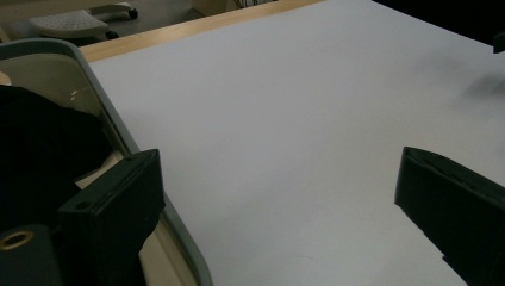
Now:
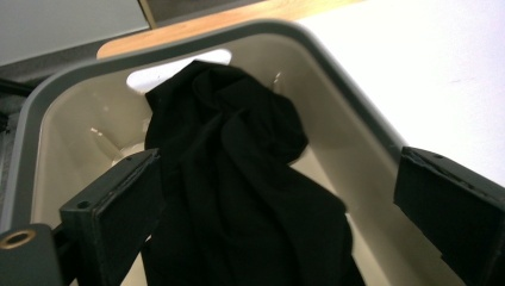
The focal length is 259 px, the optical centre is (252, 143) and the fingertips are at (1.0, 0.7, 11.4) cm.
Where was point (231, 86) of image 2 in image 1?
[10, 104]
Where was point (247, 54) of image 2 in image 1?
[27, 74]
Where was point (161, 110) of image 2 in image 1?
out of view
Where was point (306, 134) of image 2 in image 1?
[109, 143]
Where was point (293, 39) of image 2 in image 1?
[69, 57]
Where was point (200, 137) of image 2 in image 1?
out of view
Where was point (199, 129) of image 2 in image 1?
out of view
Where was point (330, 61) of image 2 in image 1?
[87, 72]
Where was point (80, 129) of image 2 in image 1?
out of view
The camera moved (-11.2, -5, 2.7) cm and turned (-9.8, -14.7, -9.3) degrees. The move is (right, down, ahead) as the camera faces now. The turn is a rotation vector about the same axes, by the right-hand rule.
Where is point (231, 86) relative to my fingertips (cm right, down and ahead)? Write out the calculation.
In image 1: (10, 104)
Lens distortion: small
With the camera's turn undone = (10, 104) rotated by (9.8, 14.7, 9.3) degrees = (115, 39)
Disparity in x = 115 - 231 = -116 px
Pixels from centre = 115 - 252 = -137 px
Depth = (focal length * move right - pixels from centre * move ahead) / disparity = (259 * (-11.2) - (-137) * 2.7) / (-116) = (-2900.8 - (-369.9)) / (-116) = -2530.9 / (-116) = 21.8 cm
Right of the camera = (x - centre x) * depth / focal length = (231 - 252) * 21.8 / 259 = -1.8 cm
Down from the camera = (y - centre y) * depth / focal length = (86 - 143) * 21.8 / 259 = -4.8 cm
Offset = (right, down, depth) - fingertips = (-1.8, -4.8, 21.8) - (1.0, 0.7, 11.4) = (-2.8, -5.5, 10.4) cm
Is that point where the fingertips would close? no
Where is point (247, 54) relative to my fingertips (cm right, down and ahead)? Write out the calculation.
In image 1: (27, 74)
Lens distortion: small
With the camera's turn undone = (27, 74) rotated by (9.8, 14.7, 9.3) degrees = (129, 12)
Disparity in x = 129 - 247 = -118 px
Pixels from centre = 129 - 252 = -123 px
Depth = (focal length * move right - pixels from centre * move ahead) / disparity = (259 * (-11.2) - (-123) * 2.7) / (-118) = (-2900.8 - (-332.1)) / (-118) = -2568.7 / (-118) = 21.8 cm
Right of the camera = (x - centre x) * depth / focal length = (247 - 252) * 21.8 / 259 = -0.4 cm
Down from the camera = (y - centre y) * depth / focal length = (54 - 143) * 21.8 / 259 = -7.5 cm
Offset = (right, down, depth) - fingertips = (-0.4, -7.5, 21.8) - (1.0, 0.7, 11.4) = (-1.4, -8.2, 10.4) cm
Is that point where the fingertips would close? no
